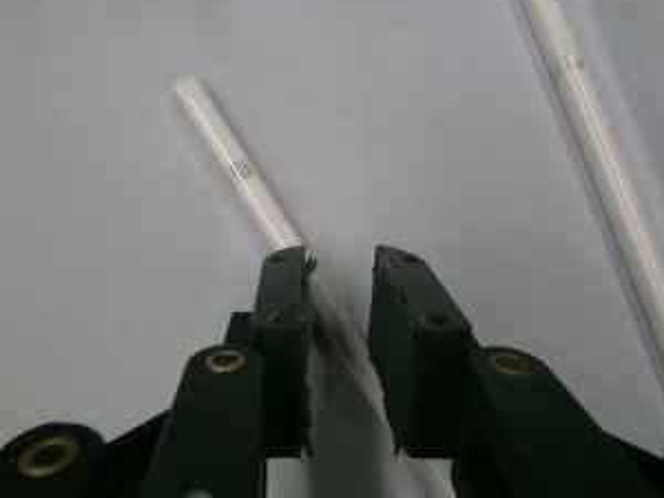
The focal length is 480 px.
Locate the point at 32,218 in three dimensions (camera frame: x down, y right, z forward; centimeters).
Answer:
(-0.8, -7.6, 11.5)

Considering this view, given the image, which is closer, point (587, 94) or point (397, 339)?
point (397, 339)

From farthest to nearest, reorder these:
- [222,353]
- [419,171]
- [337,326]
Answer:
[419,171], [337,326], [222,353]

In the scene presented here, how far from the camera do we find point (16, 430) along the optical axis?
0.326ft

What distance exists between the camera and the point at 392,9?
0.470 ft

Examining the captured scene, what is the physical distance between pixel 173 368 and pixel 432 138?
0.087 meters

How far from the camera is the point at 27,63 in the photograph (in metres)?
0.130

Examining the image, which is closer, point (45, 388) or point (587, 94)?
point (45, 388)

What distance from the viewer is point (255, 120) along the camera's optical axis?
0.128 m

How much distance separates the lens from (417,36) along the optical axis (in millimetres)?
141

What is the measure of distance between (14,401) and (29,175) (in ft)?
0.187

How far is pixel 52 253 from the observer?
0.113 meters

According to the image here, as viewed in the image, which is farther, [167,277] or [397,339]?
[167,277]

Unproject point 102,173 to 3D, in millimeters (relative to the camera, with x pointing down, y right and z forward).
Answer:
(-20, -60, 121)

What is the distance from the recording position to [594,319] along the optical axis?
0.116 meters

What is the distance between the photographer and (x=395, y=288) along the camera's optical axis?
0.081 meters

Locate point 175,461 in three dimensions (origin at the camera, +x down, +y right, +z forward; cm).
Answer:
(2.1, -1.5, 4.5)

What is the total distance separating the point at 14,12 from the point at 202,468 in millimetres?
154

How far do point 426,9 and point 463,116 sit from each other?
0.123ft

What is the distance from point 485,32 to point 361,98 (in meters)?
0.043

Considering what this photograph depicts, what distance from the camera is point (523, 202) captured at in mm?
125

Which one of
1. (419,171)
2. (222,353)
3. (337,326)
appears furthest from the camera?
(419,171)
